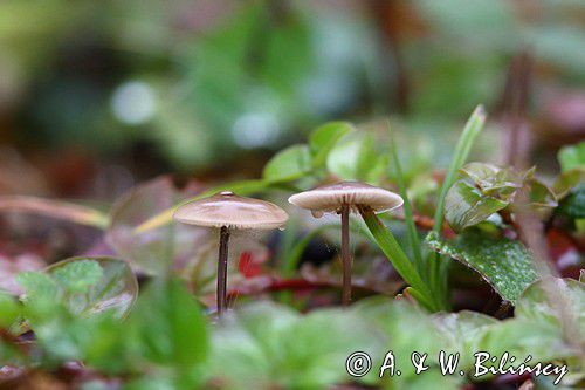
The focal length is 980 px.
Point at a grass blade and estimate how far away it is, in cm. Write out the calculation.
Location: (447, 183)
Endpoints: (433, 288), (477, 105)
Span in the image = sqrt((477 - 433)^2 + (288 - 105)^2) = 188 px
True span: about 5.6 cm
Distance = focal length * true span / span in the image = 980 * 5.6 / 188 = 29.2 cm
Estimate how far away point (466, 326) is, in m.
0.24
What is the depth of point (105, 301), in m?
0.26
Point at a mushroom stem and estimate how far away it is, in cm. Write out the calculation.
Location: (345, 255)
Endpoints: (345, 204), (346, 305)
Span in the image = sqrt((346 - 345)^2 + (305 - 204)^2) = 101 px
True span: about 2.7 cm
Distance = focal length * true span / span in the image = 980 * 2.7 / 101 = 26.2 cm
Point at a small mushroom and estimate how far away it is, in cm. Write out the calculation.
Location: (228, 220)
Endpoints: (218, 312), (250, 198)
Span in the image = sqrt((250 - 218)^2 + (312 - 198)^2) = 118 px
True span: about 2.9 cm
Distance = focal length * true span / span in the image = 980 * 2.9 / 118 = 24.1 cm
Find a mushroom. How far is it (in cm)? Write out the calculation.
Location: (343, 206)
Endpoints: (343, 303), (348, 182)
Span in the image = sqrt((348 - 343)^2 + (303 - 182)^2) = 121 px
True span: about 3.1 cm
Distance = focal length * true span / span in the image = 980 * 3.1 / 121 = 25.1 cm
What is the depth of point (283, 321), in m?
0.21
